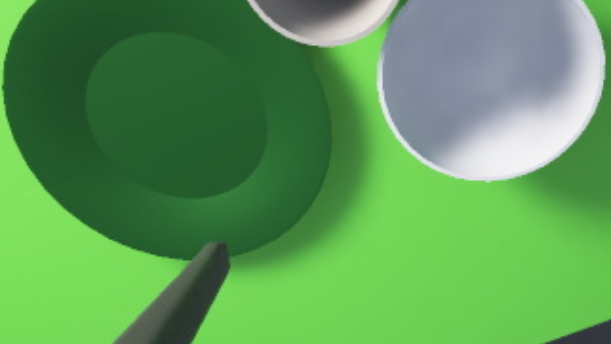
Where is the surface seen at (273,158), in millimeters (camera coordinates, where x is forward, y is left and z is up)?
(489, 22, 9)

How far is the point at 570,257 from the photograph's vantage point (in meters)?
0.497

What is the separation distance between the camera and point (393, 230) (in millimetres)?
510

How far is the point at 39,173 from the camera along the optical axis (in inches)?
20.12

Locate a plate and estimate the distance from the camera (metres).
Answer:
[166, 111], 0.488 metres

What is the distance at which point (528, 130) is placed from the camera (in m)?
0.427

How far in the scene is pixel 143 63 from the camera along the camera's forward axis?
0.474 meters

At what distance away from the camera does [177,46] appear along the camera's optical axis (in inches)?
18.28

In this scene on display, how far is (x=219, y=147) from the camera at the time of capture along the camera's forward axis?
495 mm

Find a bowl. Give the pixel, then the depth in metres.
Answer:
(490, 71), 0.435 metres

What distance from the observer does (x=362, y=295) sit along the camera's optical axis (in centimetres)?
54.4

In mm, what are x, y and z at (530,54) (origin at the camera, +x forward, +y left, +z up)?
(424, -154, 81)
